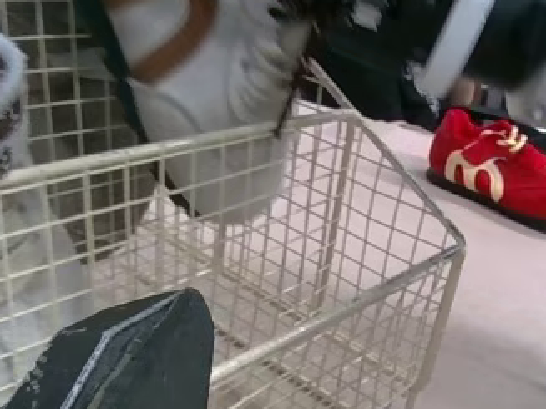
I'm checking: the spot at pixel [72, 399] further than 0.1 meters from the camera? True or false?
False.

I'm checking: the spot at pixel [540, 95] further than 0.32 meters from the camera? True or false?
False.

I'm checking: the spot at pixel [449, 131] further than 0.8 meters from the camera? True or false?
False.

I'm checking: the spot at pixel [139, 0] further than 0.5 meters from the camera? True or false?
False.

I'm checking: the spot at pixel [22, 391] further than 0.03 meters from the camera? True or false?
True.

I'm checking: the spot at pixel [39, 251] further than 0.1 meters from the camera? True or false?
True.

